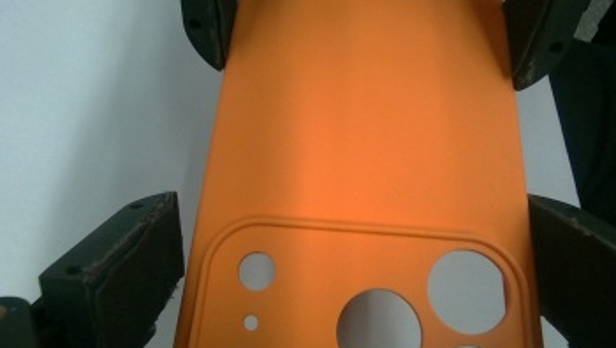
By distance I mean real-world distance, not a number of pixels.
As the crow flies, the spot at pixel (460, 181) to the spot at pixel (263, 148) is 0.043 metres.
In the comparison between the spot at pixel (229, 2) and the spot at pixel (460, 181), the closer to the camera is the spot at pixel (460, 181).
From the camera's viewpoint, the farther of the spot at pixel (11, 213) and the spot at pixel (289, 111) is the spot at pixel (11, 213).
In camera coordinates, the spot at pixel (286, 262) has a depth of 0.075 metres.
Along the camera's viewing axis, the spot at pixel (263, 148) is 0.084 metres out.
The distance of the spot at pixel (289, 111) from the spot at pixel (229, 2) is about 0.038 metres.
